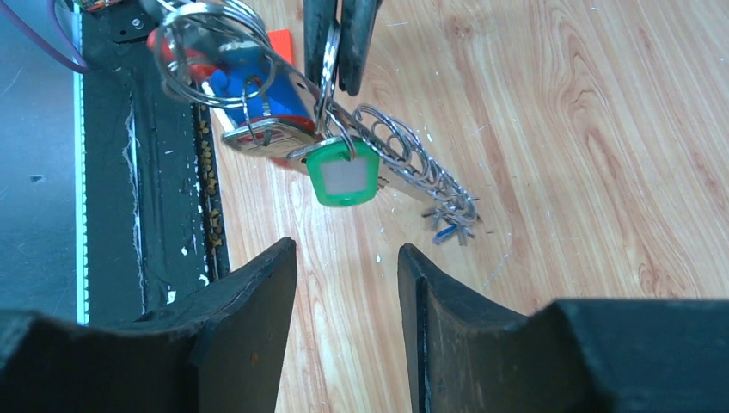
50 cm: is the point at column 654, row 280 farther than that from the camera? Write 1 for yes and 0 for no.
0
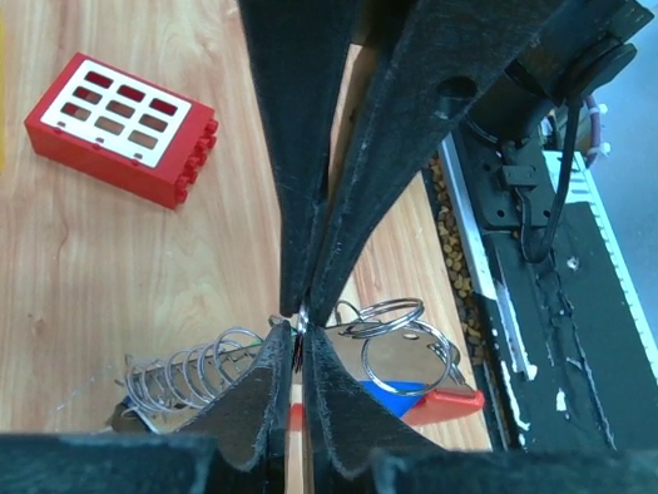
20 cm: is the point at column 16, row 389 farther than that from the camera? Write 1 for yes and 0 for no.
1
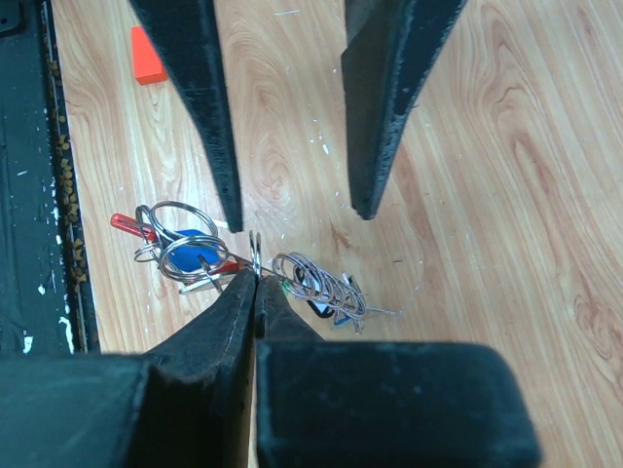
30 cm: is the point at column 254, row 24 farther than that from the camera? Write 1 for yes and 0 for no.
1
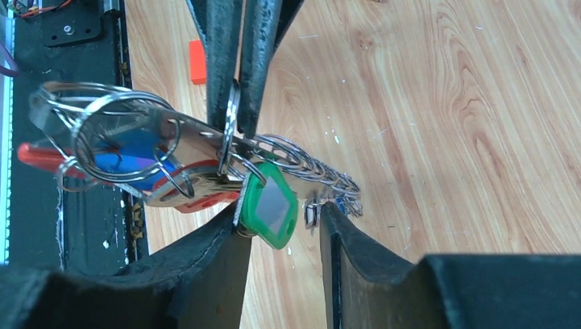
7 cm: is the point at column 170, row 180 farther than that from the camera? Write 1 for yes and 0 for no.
1
